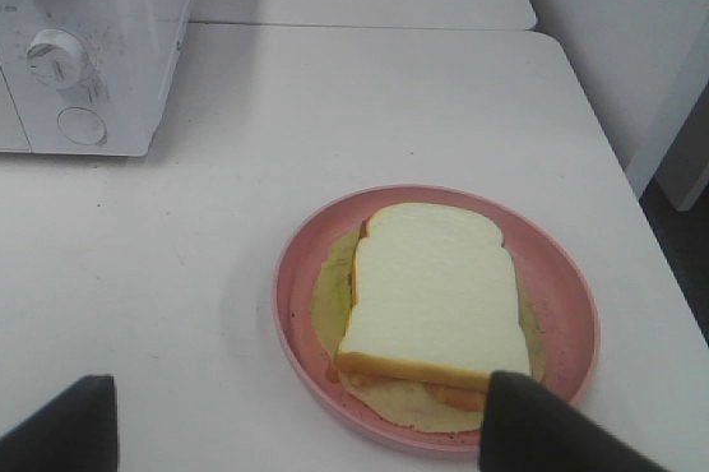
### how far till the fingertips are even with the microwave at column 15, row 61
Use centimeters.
The microwave at column 15, row 61 is 37.6 centimeters ahead.

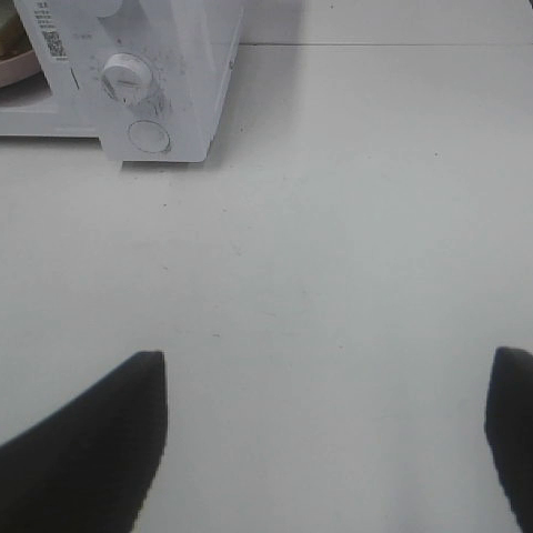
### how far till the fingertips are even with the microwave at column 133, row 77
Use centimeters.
The microwave at column 133, row 77 is 35.4 centimeters ahead.

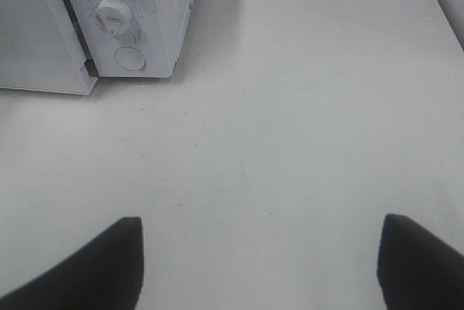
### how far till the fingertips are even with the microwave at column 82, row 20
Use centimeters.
The microwave at column 82, row 20 is 37.5 centimeters ahead.

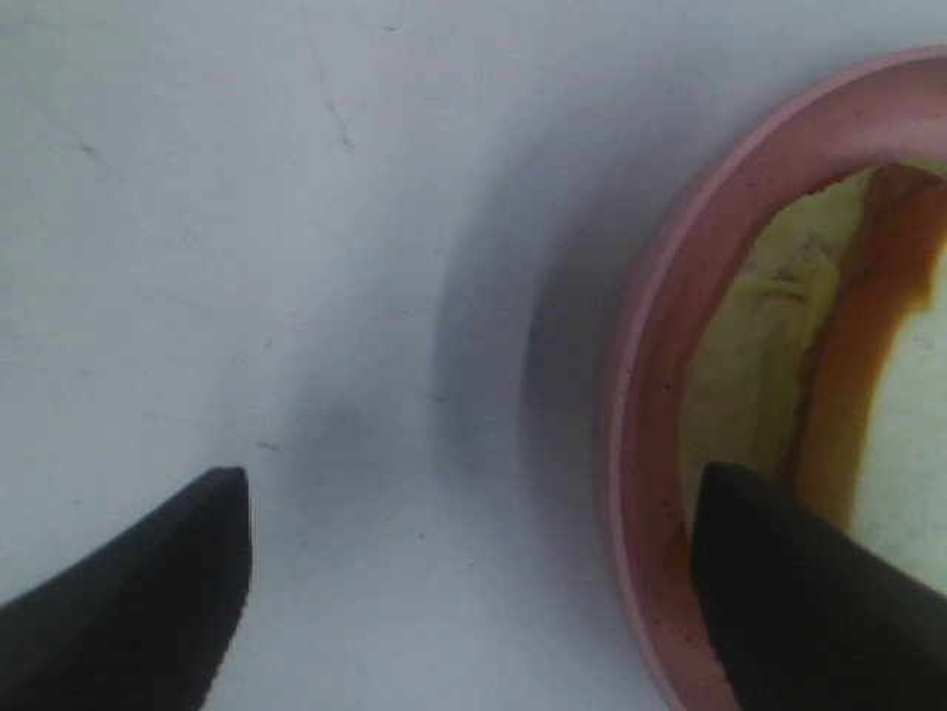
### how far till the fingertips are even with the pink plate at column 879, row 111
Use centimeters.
The pink plate at column 879, row 111 is 10.1 centimeters ahead.

